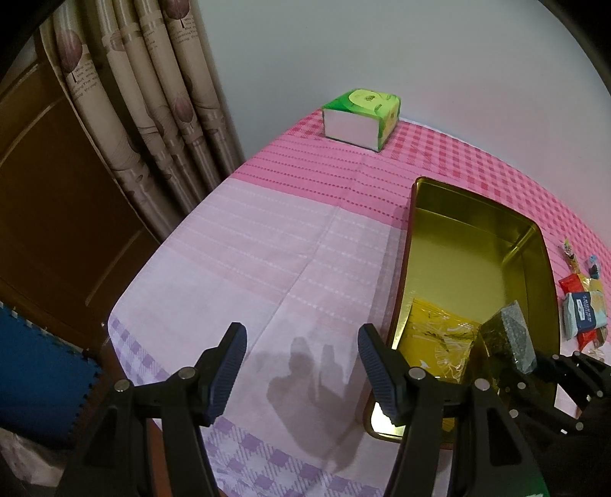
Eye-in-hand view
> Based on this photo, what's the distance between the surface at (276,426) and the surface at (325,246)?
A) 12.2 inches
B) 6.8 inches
B
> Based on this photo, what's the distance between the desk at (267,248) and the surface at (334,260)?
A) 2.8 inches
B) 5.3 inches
A
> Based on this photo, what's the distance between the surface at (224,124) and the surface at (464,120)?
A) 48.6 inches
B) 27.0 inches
B
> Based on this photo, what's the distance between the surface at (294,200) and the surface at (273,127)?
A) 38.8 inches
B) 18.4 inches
B
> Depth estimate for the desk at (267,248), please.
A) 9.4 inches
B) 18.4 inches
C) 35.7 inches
A
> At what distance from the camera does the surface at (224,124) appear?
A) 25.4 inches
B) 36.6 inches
A
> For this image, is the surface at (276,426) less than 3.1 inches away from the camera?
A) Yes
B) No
B
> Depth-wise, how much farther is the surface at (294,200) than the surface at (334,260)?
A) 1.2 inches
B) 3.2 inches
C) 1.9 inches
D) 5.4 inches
C
